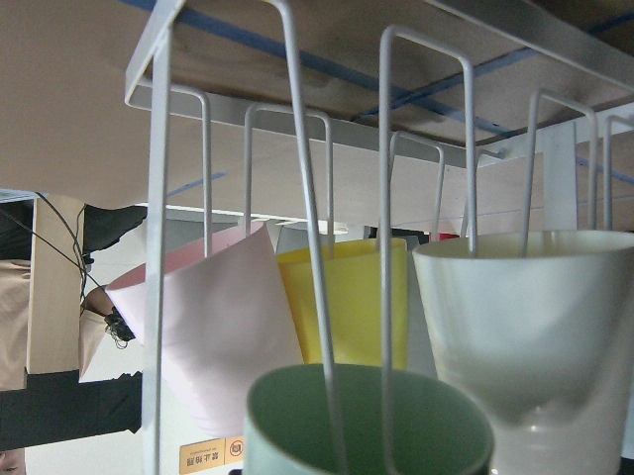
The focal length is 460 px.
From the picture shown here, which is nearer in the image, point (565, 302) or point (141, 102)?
point (565, 302)

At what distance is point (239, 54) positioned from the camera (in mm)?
188

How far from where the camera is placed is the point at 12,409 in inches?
37.54

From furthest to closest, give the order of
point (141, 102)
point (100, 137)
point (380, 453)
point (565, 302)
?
point (100, 137)
point (141, 102)
point (380, 453)
point (565, 302)

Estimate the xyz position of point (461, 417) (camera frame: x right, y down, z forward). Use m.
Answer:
(0.043, 0.053, 0.138)

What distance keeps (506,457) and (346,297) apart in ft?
0.31

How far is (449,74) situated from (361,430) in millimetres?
155

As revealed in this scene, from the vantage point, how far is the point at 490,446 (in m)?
0.12

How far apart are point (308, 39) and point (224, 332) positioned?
0.12 m

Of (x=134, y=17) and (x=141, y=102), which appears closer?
(x=134, y=17)

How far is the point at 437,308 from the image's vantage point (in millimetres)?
158

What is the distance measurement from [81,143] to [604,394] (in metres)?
0.32

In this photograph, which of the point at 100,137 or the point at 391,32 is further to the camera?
the point at 100,137

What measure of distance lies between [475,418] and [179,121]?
0.22 metres

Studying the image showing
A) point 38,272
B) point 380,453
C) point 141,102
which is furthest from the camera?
point 38,272

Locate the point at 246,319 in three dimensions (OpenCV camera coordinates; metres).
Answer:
(-0.029, 0.033, 0.189)

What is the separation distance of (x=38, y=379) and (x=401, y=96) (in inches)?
41.78

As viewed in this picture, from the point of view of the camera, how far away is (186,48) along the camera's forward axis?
184 mm

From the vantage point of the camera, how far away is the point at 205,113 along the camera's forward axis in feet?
0.66

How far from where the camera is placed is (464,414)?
13.6cm

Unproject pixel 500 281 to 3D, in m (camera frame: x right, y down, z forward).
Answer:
(0.055, 0.012, 0.138)

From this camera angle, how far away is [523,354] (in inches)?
5.51

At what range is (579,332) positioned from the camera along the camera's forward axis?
0.444 ft
